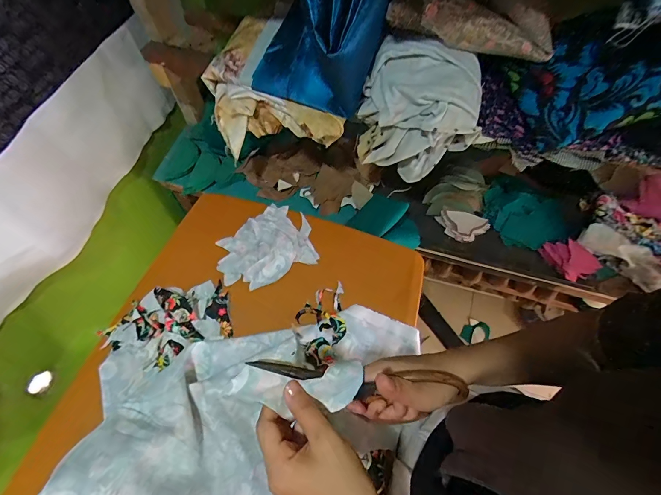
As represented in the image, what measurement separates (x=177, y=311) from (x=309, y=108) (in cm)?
39.7

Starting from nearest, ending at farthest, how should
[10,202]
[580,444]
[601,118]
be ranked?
[580,444] < [601,118] < [10,202]

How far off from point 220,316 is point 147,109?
0.572 metres

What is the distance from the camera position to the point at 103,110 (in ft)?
2.243

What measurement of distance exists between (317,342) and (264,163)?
0.462m

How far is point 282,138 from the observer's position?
82.5 centimetres

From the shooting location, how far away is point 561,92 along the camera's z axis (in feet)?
1.601

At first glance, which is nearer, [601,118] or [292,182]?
[601,118]

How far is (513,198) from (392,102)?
415 mm

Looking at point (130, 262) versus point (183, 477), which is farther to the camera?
point (130, 262)

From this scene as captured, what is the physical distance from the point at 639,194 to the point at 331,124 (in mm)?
799

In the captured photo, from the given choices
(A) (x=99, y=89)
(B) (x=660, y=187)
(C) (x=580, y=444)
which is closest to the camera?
(C) (x=580, y=444)

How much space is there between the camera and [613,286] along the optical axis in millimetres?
711

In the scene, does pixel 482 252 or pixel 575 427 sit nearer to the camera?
pixel 575 427

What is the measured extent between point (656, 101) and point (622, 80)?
4.9 centimetres

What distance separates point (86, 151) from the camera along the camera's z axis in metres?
0.658

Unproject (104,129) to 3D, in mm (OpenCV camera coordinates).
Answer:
(-472, -247, 692)

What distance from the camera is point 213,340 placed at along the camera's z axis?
53.2 centimetres

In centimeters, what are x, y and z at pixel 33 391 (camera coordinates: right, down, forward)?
(-65.2, 31.5, 72.7)

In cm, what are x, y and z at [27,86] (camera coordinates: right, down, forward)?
(-49.0, -26.0, 53.7)

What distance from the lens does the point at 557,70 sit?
0.497m

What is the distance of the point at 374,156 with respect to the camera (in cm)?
58.4

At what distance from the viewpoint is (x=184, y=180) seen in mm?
802
